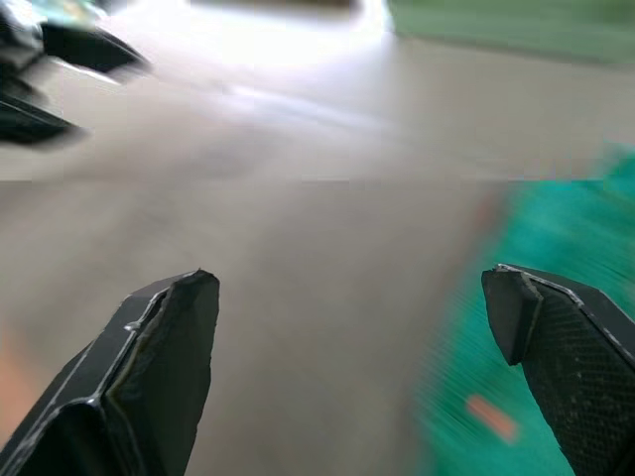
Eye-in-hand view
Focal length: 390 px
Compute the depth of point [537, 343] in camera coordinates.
81 millimeters
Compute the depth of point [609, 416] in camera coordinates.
61 millimeters
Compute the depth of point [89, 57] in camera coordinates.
265 millimeters
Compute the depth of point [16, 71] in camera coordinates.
248 millimeters
